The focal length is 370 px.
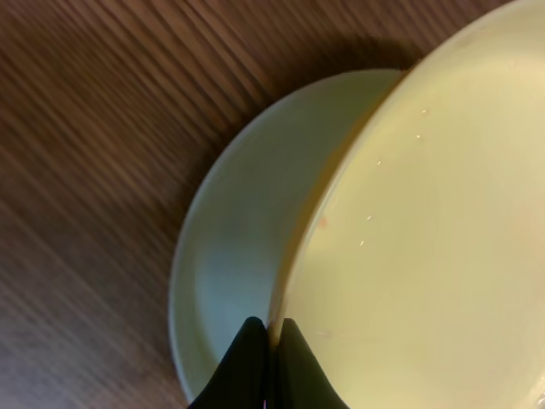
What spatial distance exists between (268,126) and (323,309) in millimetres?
81

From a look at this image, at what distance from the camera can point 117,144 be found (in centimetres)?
14.4

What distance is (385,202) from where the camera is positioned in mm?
112

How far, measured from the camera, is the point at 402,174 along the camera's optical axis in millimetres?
110

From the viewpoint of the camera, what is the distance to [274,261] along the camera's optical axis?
0.503 feet

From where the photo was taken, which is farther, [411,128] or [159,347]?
[159,347]

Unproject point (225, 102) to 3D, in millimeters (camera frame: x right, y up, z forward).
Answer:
(-20, 43, 155)

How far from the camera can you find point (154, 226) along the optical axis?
150 mm

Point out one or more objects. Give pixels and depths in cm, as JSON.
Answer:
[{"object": "held plate", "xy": [495, 216], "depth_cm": 12.3}]

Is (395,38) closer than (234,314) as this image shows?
No

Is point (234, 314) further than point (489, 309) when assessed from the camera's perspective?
Yes

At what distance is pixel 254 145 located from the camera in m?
0.154

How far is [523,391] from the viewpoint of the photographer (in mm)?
147

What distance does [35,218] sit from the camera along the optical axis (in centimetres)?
13.7

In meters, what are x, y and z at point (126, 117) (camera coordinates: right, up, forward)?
(-0.057, 0.034, 0.144)

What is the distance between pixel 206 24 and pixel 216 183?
0.066 meters

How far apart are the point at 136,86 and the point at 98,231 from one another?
0.193 feet

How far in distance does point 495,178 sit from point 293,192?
2.84 inches
